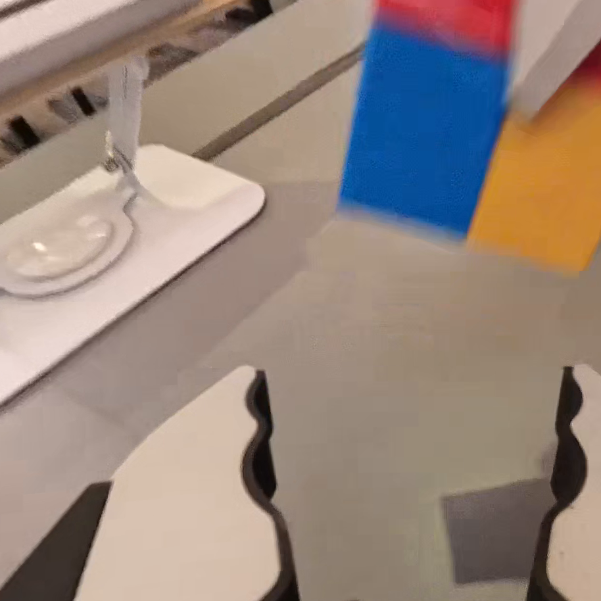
From where the camera is, is the spot at x=533, y=80 the more distant one compared to the spot at x=427, y=545? Format: JSON
=> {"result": false}
Depth reading at the spot at x=158, y=204 in centimeters? Format: JSON
=> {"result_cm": 41.2}
closer to camera: the spot at x=590, y=511 or the spot at x=177, y=375? Format: JSON
=> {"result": "spot at x=590, y=511"}
What depth would a depth sensor at the camera report for the spot at x=225, y=227 in centimeters? Format: JSON
=> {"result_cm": 36.7}
